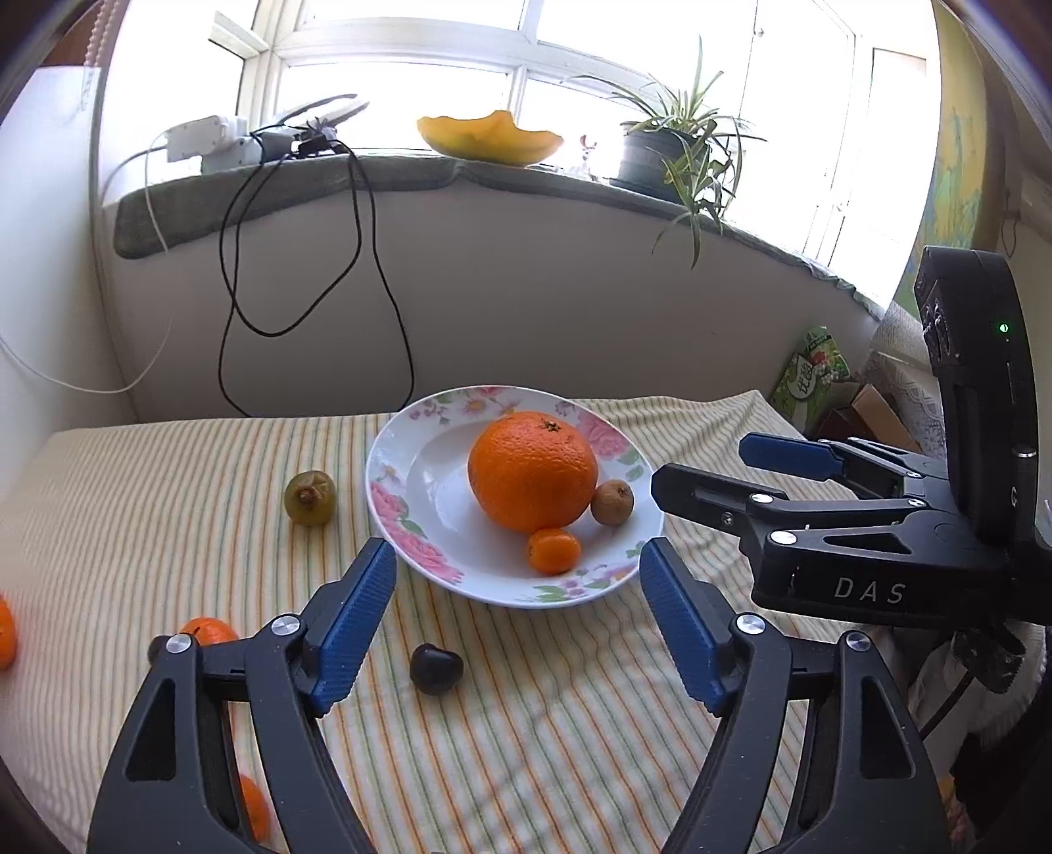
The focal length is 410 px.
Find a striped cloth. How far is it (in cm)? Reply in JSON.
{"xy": [571, 740], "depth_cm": 14.3}
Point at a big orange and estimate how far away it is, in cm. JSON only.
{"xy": [531, 466], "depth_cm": 20.3}
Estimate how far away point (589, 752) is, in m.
0.14
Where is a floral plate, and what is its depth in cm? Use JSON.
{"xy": [425, 508], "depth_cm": 22.5}
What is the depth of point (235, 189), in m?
0.28
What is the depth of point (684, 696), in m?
0.16
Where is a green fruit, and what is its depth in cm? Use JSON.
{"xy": [312, 491], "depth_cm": 20.0}
